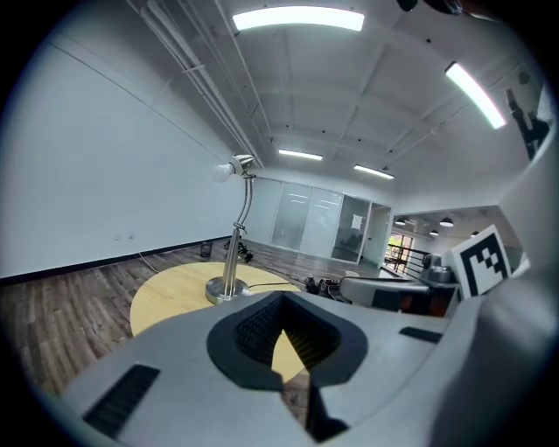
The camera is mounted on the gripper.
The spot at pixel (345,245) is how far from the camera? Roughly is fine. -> 439 centimetres.
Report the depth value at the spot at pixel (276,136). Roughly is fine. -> 364 centimetres.
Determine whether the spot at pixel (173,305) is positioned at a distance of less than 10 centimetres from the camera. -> No.
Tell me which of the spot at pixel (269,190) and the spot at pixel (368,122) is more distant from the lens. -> The spot at pixel (269,190).
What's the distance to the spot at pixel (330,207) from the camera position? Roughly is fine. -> 445 centimetres.
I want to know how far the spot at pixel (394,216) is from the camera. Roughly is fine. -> 429 centimetres.
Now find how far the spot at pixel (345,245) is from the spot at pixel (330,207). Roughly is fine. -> 145 centimetres.
